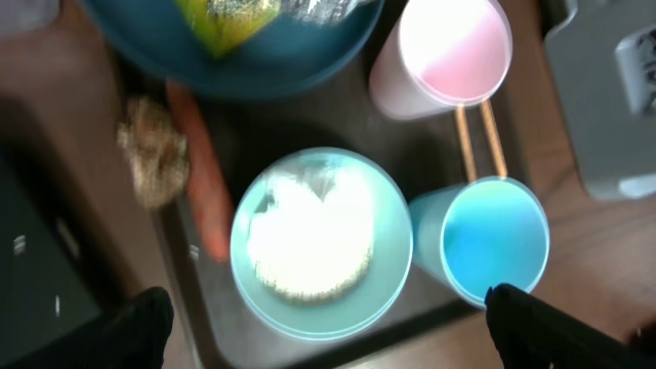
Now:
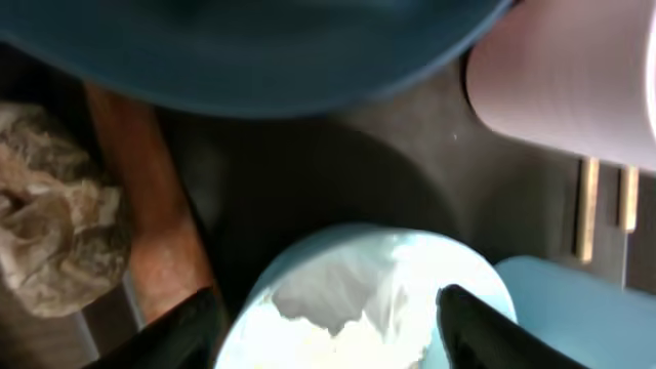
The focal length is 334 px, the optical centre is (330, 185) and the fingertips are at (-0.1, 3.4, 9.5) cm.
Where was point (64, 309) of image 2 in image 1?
[160, 196]
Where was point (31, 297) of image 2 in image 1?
[146, 190]
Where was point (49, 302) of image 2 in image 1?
[154, 193]
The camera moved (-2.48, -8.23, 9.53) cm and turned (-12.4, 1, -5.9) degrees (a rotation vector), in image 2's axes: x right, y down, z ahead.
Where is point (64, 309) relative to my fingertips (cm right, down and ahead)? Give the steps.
Match in image 1: (160, 196)
Lens distortion: small
With the camera's turn undone = (160, 196) rotated by (12.4, -1, 5.9) degrees = (152, 104)
Shift in y = 104 - 309 = -205 px
Pixels from centre = 104 - 185 = -81 px
Depth = (focal length * move down - pixels from centre * move ahead) / shift = (334 * (-8.23) - (-81) * 9.53) / (-205) = (-2748.82 - (-771.93)) / (-205) = -1976.89 / (-205) = 9.6 cm
Right of the camera = (x - centre x) * depth / focal length = (64 - 330) * 9.6 / 334 = -7.6 cm
Down from the camera = (y - centre y) * depth / focal length = (309 - 185) * 9.6 / 334 = 3.6 cm
Offset = (right, down, depth) - fingertips = (-7.6, 3.6, 9.6) - (-0.1, 3.4, 9.5) = (-7.5, 0.2, 0.1) cm
Between the fingers? no
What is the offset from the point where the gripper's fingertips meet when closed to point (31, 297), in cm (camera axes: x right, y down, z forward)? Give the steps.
Match in image 1: (146, 190)
Lens distortion: small
With the camera's turn undone = (146, 190) rotated by (12.4, -1, 5.9) degrees = (138, 96)
Shift in y = 96 - 297 = -201 px
Pixels from centre = 96 - 185 = -89 px
Depth = (focal length * move down - pixels from centre * move ahead) / shift = (334 * (-8.23) - (-89) * 9.53) / (-201) = (-2748.82 - (-848.17)) / (-201) = -1900.65 / (-201) = 9.5 cm
Right of the camera = (x - centre x) * depth / focal length = (31 - 330) * 9.5 / 334 = -8.5 cm
Down from the camera = (y - centre y) * depth / focal length = (297 - 185) * 9.5 / 334 = 3.2 cm
Offset = (right, down, depth) - fingertips = (-8.5, 3.2, 9.5) - (-0.1, 3.4, 9.5) = (-8.4, -0.2, 0.0) cm
Between the fingers? no
